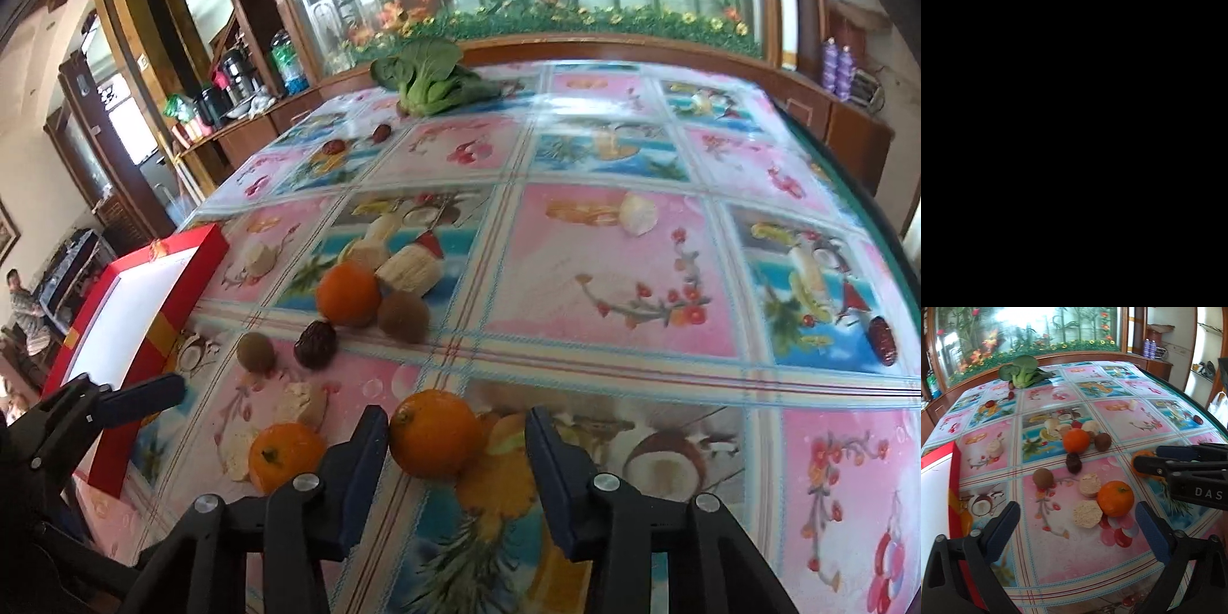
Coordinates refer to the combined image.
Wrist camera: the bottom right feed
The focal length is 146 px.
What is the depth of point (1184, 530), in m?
0.115
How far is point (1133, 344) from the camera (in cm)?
113.5
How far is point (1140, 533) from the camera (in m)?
0.123
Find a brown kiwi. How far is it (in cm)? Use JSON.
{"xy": [1103, 442], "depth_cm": 18.2}
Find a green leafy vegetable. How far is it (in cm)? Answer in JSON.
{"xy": [1022, 372], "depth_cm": 34.2}
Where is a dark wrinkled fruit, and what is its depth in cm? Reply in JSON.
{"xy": [1073, 462], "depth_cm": 16.8}
